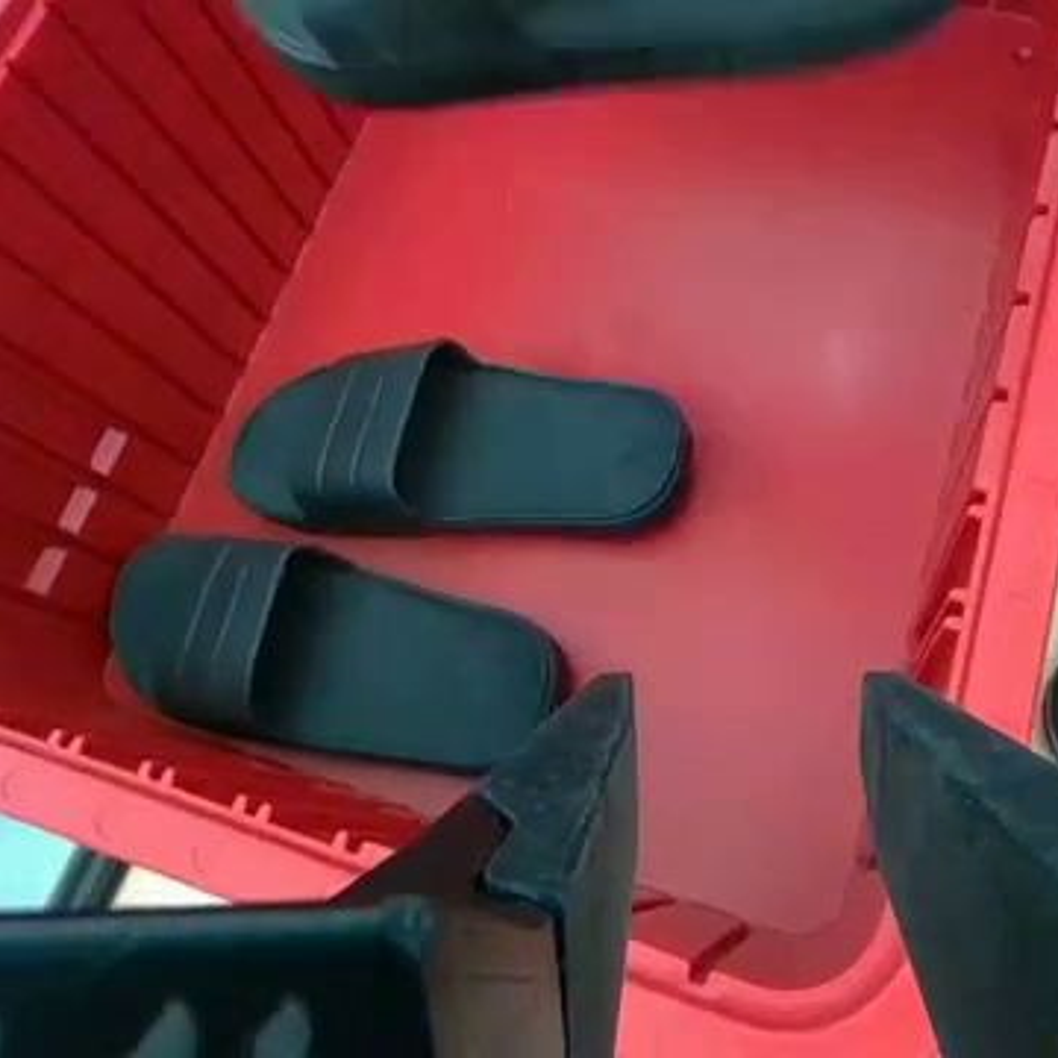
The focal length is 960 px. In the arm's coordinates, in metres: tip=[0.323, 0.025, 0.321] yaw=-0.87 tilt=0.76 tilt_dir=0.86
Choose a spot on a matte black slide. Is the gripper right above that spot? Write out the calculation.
Matte black slide: pixel (415, 439)
Going straight down, the gripper lands at: (808, 877)
Error right in the image ≈ -0.174 m
Error up in the image ≈ 0.197 m
Image right, in the arm's axes = (cos(yaw), sin(yaw)) = (cos(-0.87), sin(-0.87)) = (0.645, -0.764)
Image up, in the arm's axes = (-sin(yaw), cos(yaw)) = (0.764, 0.645)
Move = error right × image right + error up × image up = -0.174 × (0.645, -0.764) + 0.197 × (0.764, 0.645) = (0.038, 0.260) m
Target = tip + move = (0.323, 0.025) + (0.038, 0.260) = (0.361, 0.285) m
Length of the move = √(0.038² + 0.260²) = 0.263 m
Lined up (within 0.02 m)? 0.263 ≥ 0.02, so no
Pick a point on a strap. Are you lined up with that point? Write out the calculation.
Strap: pixel (207, 680)
Going straight down, the gripper lands at: (808, 877)
Error right in the image ≈ -0.257 m
Error up in the image ≈ 0.081 m
Image right, in the arm's axes = (cos(yaw), sin(yaw)) = (cos(-0.87), sin(-0.87)) = (0.645, -0.764)
Image up, in the arm's axes = (-sin(yaw), cos(yaw)) = (0.764, 0.645)
Move = error right × image right + error up × image up = -0.257 × (0.645, -0.764) + 0.081 × (0.764, 0.645) = (-0.104, 0.249) m
Target = tip + move = (0.323, 0.025) + (-0.104, 0.249) = (0.219, 0.274) m
Length of the move = √((-0.104)² + 0.249²) = 0.270 m
Lined up (within 0.02 m)? 0.270 ≥ 0.02, so no
